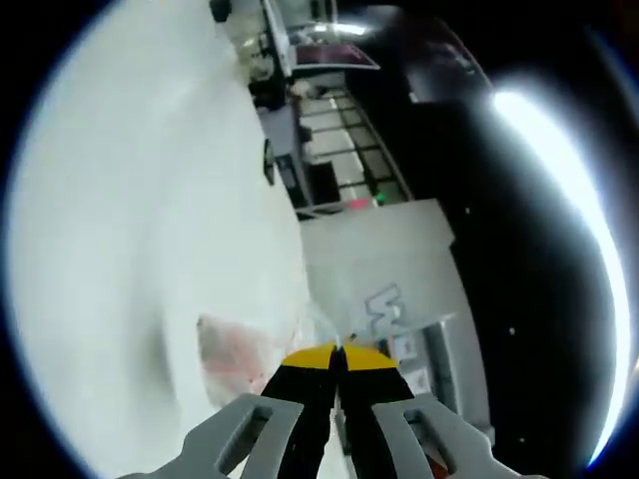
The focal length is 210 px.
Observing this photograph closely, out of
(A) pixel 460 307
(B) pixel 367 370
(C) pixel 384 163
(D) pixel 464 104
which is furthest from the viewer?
(C) pixel 384 163

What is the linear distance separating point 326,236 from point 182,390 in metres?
2.786

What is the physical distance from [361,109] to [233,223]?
558.7 centimetres

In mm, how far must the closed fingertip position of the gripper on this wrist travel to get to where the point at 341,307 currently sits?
2627

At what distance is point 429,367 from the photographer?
7.017 ft

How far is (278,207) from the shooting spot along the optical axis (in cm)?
71.7

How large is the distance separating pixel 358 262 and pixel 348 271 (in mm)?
181

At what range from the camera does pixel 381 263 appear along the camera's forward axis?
2802mm

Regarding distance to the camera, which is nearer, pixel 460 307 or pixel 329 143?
pixel 460 307

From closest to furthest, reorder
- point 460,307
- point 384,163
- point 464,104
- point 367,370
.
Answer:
point 367,370, point 464,104, point 460,307, point 384,163

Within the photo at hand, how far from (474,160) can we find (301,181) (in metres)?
2.193

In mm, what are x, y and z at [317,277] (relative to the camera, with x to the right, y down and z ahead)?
(-217, 379, 2766)

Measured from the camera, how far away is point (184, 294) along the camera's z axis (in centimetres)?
17.7

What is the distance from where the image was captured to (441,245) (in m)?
2.791

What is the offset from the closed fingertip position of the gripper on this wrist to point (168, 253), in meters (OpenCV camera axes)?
(-0.176, -0.051, 0.036)

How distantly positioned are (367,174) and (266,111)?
2.404 meters

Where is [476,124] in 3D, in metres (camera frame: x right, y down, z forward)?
(1.724, -1.507, 1.778)

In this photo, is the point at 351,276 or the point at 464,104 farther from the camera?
the point at 351,276

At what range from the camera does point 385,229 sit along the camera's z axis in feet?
9.510

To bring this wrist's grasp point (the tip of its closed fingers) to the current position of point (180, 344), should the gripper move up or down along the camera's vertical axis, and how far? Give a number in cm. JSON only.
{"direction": "down", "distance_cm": 3.7}

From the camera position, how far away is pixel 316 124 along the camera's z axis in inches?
174.69

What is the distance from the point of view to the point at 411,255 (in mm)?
2809

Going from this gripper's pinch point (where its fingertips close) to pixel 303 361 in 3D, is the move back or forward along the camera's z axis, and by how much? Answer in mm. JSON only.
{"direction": "back", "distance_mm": 47}

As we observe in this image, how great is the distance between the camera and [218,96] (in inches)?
11.09

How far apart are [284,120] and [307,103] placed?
11.310ft

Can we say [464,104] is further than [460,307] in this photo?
No

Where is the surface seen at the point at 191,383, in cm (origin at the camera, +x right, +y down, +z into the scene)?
(-13.9, 13.2, 14.0)
